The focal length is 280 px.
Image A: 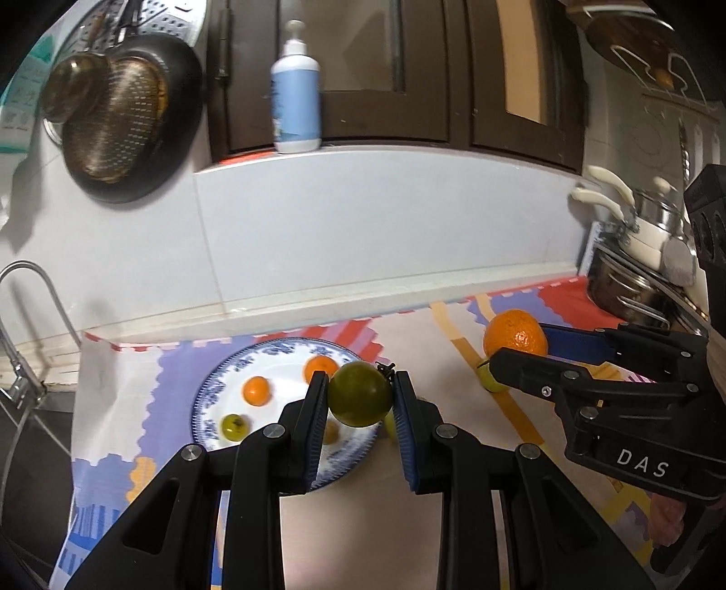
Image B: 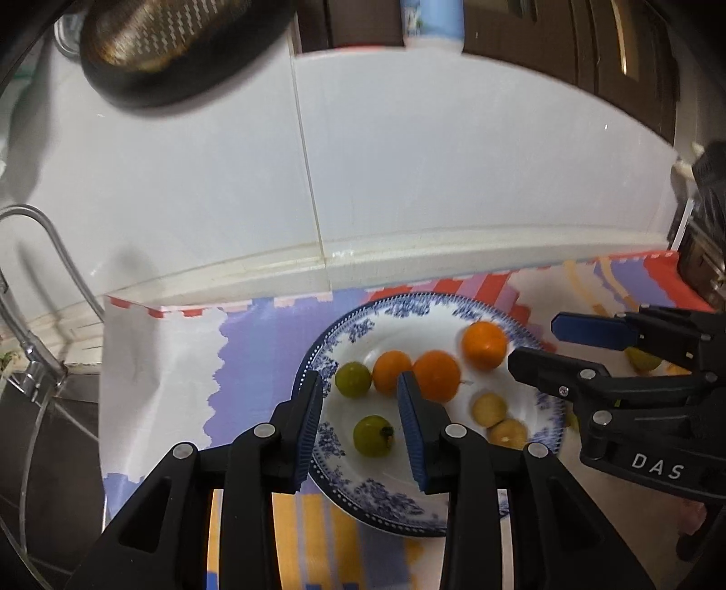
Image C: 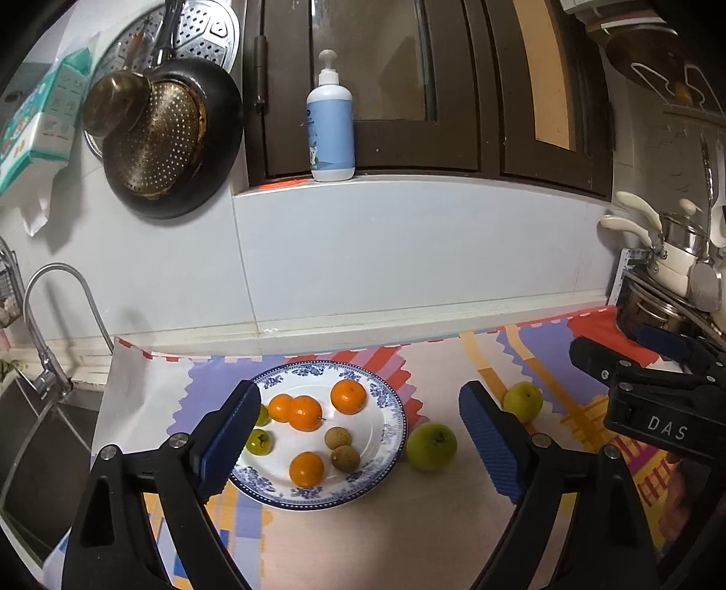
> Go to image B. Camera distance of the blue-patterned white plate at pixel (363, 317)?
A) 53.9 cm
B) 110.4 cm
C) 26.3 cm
C
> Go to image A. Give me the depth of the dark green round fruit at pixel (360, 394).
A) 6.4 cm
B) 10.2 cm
B
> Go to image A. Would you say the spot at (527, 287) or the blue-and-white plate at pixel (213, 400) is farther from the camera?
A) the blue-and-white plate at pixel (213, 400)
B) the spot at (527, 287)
B
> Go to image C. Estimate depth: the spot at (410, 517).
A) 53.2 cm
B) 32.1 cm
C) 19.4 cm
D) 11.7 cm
C
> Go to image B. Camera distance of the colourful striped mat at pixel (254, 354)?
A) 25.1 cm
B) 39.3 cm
A
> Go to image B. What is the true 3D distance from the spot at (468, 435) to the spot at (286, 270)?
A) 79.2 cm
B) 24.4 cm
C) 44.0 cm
B
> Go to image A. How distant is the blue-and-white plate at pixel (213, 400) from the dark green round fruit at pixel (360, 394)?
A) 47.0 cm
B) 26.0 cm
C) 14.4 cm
B
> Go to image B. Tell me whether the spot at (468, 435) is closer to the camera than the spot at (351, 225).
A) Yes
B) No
A
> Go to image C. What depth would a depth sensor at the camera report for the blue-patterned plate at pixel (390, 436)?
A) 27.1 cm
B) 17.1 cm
A
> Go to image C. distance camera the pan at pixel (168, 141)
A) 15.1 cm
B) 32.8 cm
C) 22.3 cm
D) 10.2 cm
C
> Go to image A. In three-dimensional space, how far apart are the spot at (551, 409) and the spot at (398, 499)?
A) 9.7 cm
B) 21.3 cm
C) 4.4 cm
B
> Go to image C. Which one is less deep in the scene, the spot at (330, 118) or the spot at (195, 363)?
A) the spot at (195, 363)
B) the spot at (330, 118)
B
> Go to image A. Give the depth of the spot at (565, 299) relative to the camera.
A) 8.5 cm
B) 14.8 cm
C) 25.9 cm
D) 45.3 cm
D
